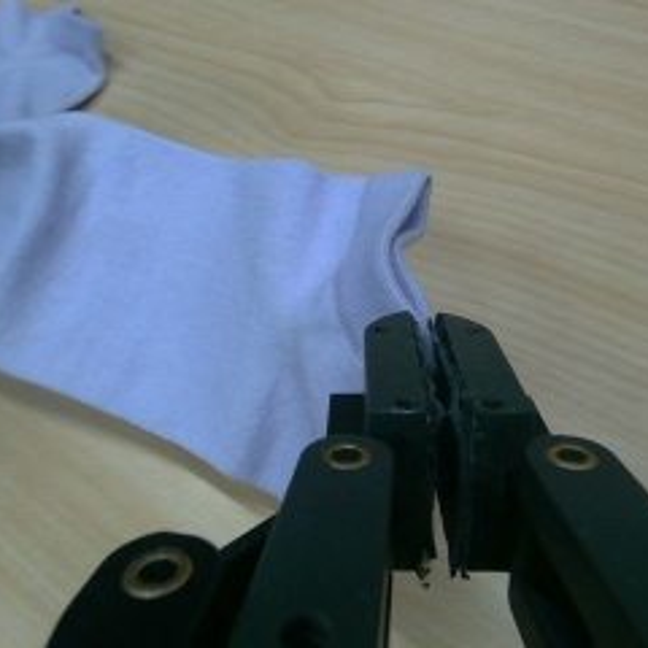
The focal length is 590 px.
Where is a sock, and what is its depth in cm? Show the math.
Pixel: (163, 276)
Edges: (131, 420), (179, 146)
Size in pixels = sqrt((179 - 131)**2 + (420 - 146)**2) = 278 px
True size ~ 8.7 cm
Depth = focal length * true size / size in pixels = 590 * 8.7 / 278 = 18.5 cm
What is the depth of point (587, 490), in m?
0.064
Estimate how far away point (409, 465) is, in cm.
7.7
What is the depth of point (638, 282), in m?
0.177
